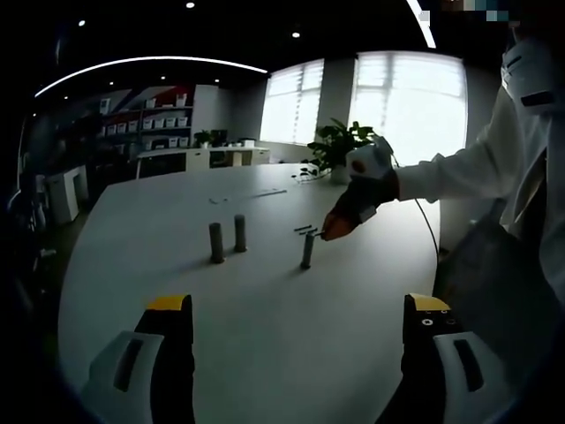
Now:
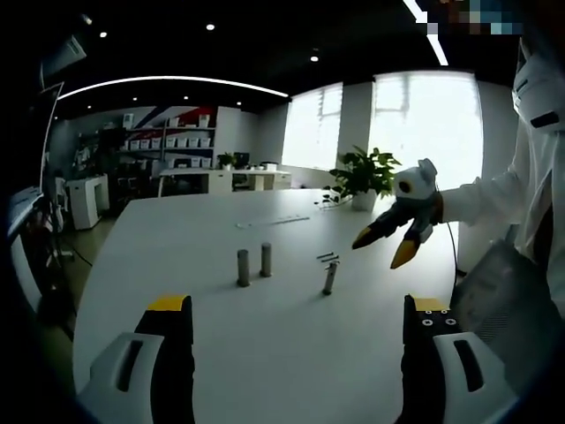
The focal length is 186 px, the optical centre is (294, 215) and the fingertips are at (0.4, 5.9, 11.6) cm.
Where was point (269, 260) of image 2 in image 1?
[243, 234]
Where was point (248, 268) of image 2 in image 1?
[221, 243]
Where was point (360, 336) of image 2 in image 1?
[342, 313]
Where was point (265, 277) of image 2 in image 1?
[240, 252]
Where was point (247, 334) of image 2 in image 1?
[223, 314]
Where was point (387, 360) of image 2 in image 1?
[371, 336]
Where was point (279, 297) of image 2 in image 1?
[256, 272]
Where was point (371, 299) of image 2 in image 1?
[351, 273]
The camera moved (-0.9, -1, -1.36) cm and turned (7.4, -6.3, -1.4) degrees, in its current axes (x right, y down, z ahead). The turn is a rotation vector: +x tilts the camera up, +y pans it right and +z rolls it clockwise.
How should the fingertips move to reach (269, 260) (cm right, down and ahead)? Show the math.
Same point in image 1: (243, 234)
Lens distortion: small
With the camera's turn undone = (243, 234) rotated by (-7.4, 6.3, 1.4) degrees = (263, 257)
Shift in x = 263 - 269 = -6 px, too small to triangulate
Depth ~ 33.8 cm
Right of the camera = (x - centre x) * depth / focal length = (269 - 294) * 33.8 / 186 = -4.5 cm
Down from the camera = (y - centre y) * depth / focal length = (260 - 215) * 33.8 / 186 = 8.2 cm
Offset = (right, down, depth) - fingertips = (-4.5, 8.2, 33.8) - (0.4, 5.9, 11.6) = (-4.9, 2.3, 22.2) cm
Between the fingers? no
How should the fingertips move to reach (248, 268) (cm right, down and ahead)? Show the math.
Same point in image 1: (221, 243)
Lens distortion: small
With the camera's turn undone = (221, 243) rotated by (-7.4, 6.3, 1.4) degrees = (241, 265)
Shift in x = 241 - 248 = -7 px, too small to triangulate
Depth ~ 30.3 cm
Right of the camera ~ -7.9 cm
Down from the camera ~ 9.1 cm
Offset = (right, down, depth) - fingertips = (-7.9, 9.1, 30.3) - (0.4, 5.9, 11.6) = (-8.3, 3.2, 18.7) cm
Between the fingers? no
